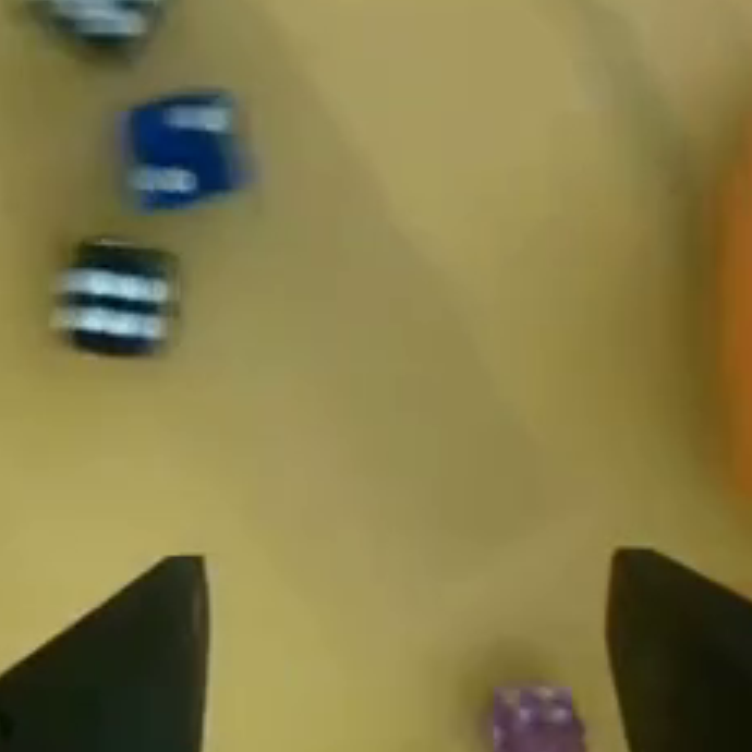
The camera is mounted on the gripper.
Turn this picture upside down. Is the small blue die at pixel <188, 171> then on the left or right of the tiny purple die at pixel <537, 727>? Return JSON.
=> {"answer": "right"}
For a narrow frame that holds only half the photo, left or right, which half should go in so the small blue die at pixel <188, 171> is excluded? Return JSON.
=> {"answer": "right"}
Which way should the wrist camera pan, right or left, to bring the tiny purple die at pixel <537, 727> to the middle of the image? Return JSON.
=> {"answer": "right"}
